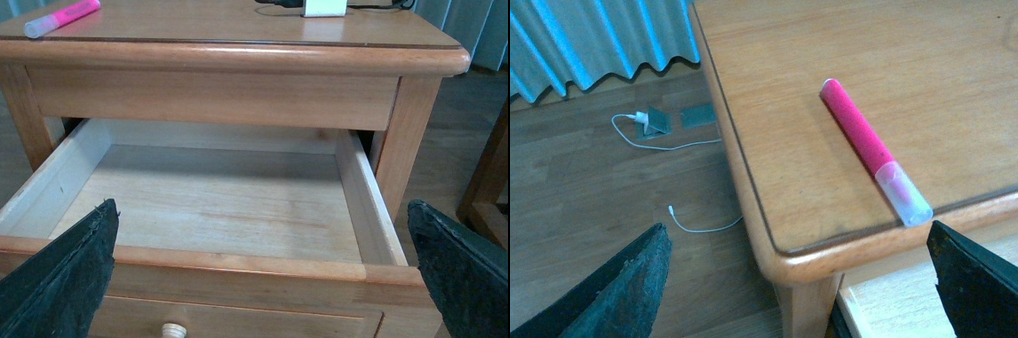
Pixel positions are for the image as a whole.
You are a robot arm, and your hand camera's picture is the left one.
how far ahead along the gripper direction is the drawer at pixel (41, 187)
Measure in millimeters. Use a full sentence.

For the fingertips to be even with the drawer at pixel (41, 187), the arm must advance 208 millimeters.

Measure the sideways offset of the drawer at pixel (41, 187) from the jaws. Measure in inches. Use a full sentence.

The left/right displacement of the drawer at pixel (41, 187) relative to the tool tip is 7.9 inches left.

